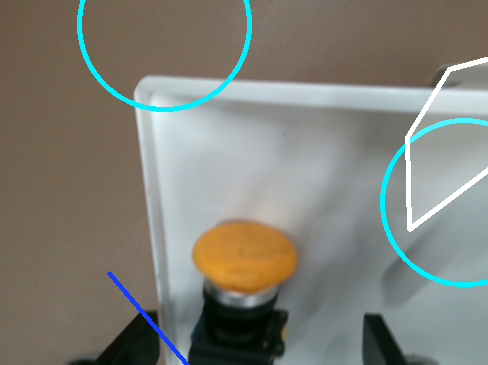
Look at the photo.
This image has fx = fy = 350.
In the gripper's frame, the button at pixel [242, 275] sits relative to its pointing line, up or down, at 32mm up.
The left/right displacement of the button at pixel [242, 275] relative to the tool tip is 6mm to the left.
